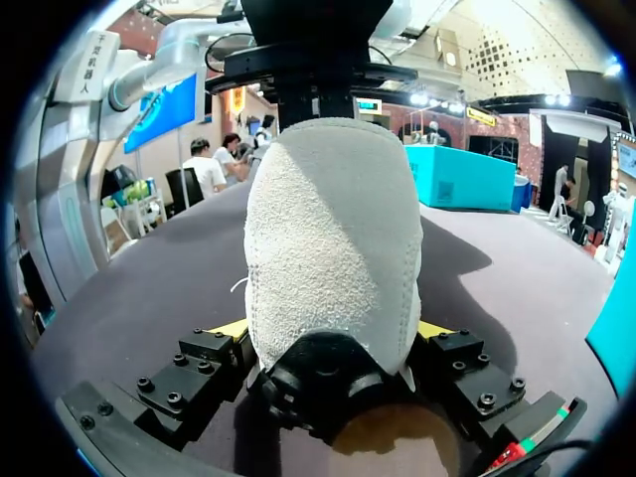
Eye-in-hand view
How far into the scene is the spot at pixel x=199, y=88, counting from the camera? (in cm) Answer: 86 cm
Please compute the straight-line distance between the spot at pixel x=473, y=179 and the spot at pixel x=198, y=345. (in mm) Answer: 553 mm
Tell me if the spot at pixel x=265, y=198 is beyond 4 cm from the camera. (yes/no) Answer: Yes
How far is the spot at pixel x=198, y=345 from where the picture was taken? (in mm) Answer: 62 mm
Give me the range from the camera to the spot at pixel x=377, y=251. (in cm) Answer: 7 cm
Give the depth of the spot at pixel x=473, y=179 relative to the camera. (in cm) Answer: 40 cm
